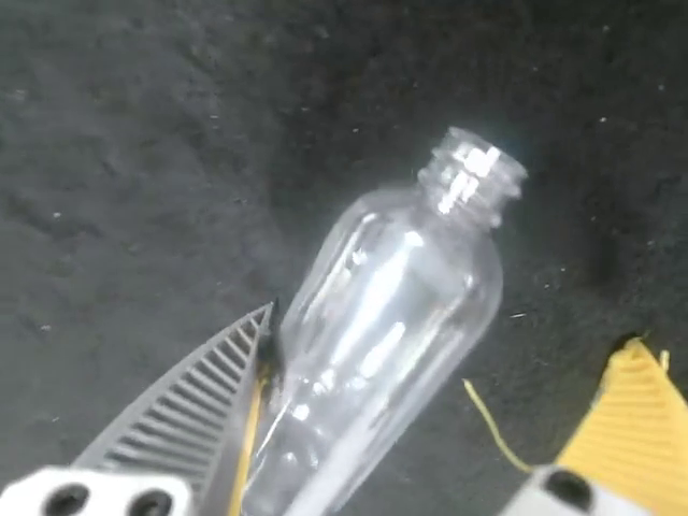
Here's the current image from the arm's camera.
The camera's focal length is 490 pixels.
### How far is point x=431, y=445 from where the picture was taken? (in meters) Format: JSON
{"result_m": 0.168}

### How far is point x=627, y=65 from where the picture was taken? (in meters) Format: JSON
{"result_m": 0.116}

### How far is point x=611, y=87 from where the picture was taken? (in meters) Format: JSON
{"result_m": 0.119}

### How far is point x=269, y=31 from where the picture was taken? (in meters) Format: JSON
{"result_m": 0.130}

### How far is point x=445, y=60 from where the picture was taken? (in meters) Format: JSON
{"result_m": 0.124}

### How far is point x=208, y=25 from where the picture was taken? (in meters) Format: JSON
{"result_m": 0.130}

